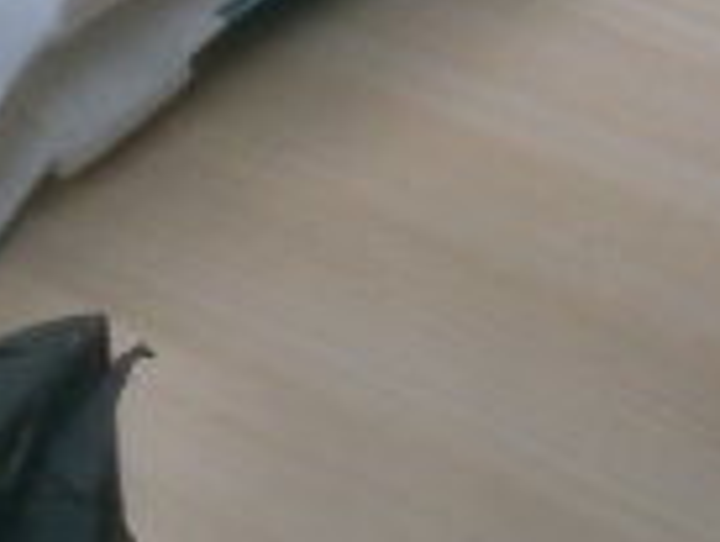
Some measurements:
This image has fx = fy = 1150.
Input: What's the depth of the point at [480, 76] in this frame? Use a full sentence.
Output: By my estimate, the point at [480, 76] is 21.6 centimeters from the camera.
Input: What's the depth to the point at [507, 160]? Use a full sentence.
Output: From where the picture was taken, the point at [507, 160] is about 20.4 centimeters away.
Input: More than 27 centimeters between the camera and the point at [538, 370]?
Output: no
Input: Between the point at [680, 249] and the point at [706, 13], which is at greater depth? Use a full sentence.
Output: Comparing the point at [706, 13] and the point at [680, 249], the more distant object is the point at [706, 13].
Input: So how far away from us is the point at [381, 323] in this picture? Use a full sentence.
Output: From where the picture was taken, the point at [381, 323] is about 18.7 centimeters away.
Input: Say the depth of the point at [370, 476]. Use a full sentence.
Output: The distance from the camera to the point at [370, 476] is 17.2 centimeters.
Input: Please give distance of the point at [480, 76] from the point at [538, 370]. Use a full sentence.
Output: In the real scene, the point at [480, 76] and the point at [538, 370] are separated by 6.3 centimeters, point to point.
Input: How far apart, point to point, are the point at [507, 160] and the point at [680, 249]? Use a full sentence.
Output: The point at [507, 160] and the point at [680, 249] sit about 3.4 centimeters from each other.
